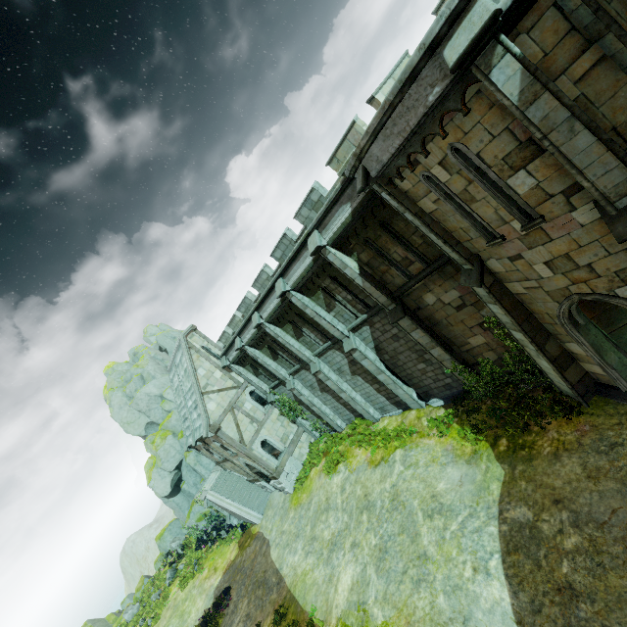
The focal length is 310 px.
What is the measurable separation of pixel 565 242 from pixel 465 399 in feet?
30.9

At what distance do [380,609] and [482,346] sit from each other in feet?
32.8

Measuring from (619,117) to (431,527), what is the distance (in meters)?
12.2

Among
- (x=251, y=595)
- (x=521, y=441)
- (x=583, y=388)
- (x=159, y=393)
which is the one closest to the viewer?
(x=583, y=388)

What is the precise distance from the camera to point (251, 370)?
2403 centimetres

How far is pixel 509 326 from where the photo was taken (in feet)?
32.4

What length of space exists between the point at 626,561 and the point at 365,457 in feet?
37.1

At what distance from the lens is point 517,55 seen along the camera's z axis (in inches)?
199

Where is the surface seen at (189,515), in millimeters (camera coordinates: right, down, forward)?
(-13169, 21497, 33312)

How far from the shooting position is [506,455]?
1091 cm

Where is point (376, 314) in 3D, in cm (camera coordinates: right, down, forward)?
(293, 7, 1455)

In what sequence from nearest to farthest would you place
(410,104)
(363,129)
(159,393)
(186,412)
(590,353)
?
(410,104), (590,353), (363,129), (186,412), (159,393)

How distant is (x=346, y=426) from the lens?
859 inches

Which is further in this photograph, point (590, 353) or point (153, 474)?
point (153, 474)

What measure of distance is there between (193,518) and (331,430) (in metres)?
22.1

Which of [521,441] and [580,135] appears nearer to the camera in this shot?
[580,135]

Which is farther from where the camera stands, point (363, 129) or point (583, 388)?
point (363, 129)

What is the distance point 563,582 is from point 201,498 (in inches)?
1106

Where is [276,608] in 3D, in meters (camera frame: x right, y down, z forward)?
(-1.80, 14.45, 15.34)

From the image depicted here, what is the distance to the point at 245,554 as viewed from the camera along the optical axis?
22516mm

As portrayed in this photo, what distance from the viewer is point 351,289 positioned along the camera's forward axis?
46.7 feet

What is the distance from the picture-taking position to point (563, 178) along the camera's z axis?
6137 mm

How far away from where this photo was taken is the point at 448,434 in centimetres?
1383
